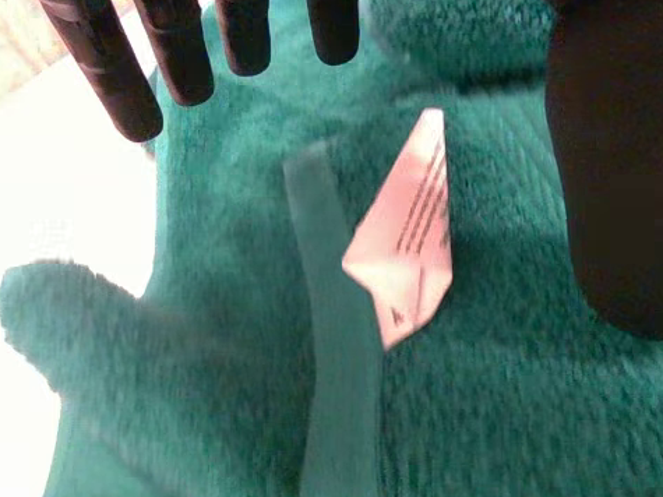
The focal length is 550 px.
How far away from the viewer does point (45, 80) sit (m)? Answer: 0.56 m
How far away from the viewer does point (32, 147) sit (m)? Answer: 0.42 m
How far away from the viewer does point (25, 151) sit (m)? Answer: 0.43 m
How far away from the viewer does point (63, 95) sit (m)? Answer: 0.49 m
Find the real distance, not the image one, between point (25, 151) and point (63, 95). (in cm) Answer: 9 cm
